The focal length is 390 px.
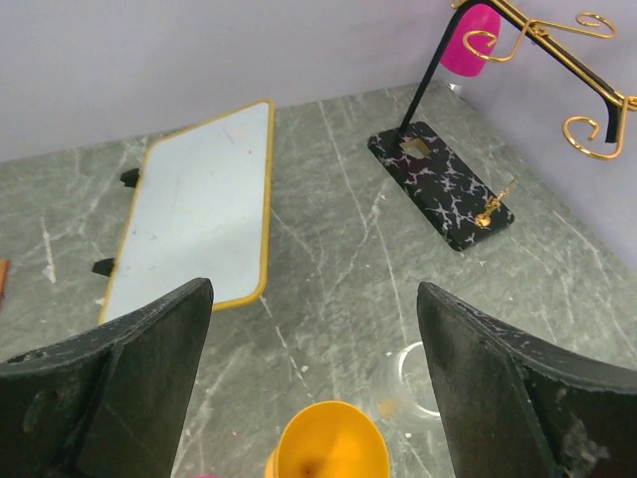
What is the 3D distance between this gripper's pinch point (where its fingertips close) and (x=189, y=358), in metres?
0.052

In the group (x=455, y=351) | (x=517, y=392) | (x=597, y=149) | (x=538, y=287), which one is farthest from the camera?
(x=597, y=149)

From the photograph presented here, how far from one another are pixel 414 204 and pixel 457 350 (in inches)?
22.12

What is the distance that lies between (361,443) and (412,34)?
0.714 meters

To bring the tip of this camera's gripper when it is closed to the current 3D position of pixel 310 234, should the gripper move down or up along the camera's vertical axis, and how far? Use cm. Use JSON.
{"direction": "up", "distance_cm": 2.9}

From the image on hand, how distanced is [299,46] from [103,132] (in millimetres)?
339

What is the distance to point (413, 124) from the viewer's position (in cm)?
74.2

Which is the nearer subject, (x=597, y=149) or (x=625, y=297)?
(x=625, y=297)

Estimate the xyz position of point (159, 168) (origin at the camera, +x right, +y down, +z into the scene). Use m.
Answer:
(-0.220, -0.101, 0.541)

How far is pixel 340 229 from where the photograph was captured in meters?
0.596

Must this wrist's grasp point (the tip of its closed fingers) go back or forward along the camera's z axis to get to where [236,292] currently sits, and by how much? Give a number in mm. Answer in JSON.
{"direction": "forward", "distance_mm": 226}

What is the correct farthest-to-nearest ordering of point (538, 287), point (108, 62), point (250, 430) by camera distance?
point (538, 287) → point (108, 62) → point (250, 430)

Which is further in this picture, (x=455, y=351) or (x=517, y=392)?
(x=455, y=351)

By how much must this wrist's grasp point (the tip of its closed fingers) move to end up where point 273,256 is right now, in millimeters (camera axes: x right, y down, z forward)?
(-63, 2, 399)

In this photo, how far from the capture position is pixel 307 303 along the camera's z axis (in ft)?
1.699

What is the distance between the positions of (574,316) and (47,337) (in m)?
0.713

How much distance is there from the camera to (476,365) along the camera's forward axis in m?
0.097

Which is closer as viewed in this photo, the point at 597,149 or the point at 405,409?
the point at 405,409

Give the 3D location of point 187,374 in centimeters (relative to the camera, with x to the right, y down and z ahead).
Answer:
(-4.2, 4.3, 12.5)

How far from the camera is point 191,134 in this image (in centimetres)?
55.4

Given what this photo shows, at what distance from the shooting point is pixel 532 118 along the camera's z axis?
0.778 m

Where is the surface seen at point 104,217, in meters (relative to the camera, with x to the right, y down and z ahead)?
(-0.294, -0.033, 0.532)

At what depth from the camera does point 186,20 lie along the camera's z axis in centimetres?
51.8

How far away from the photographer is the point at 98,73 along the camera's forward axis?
519 mm

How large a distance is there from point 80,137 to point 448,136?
649 mm

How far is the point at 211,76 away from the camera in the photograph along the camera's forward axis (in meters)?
0.603

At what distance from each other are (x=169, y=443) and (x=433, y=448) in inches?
16.49
